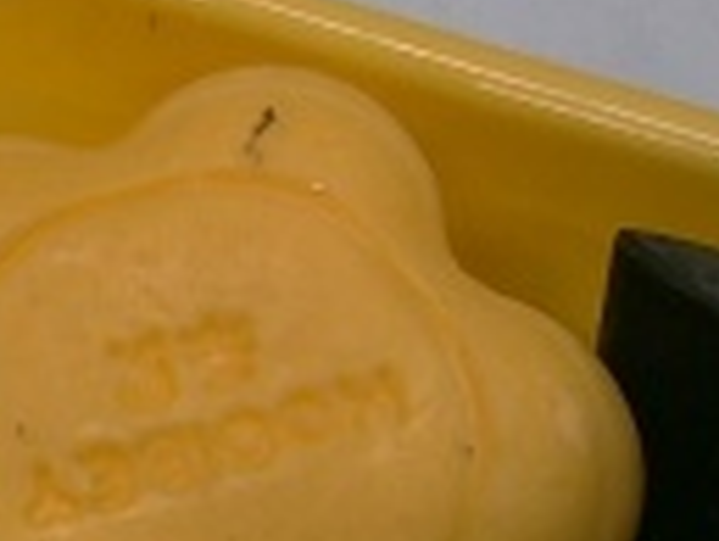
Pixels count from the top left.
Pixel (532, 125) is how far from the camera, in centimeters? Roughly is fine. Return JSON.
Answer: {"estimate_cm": 11}
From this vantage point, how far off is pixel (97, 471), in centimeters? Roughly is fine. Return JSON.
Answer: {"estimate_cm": 8}
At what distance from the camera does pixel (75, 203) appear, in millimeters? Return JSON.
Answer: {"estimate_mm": 75}
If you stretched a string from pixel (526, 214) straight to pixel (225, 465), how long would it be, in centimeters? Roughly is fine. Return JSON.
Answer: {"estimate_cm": 5}
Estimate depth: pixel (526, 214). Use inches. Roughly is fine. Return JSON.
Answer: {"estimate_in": 5}
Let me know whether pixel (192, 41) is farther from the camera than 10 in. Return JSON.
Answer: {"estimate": false}
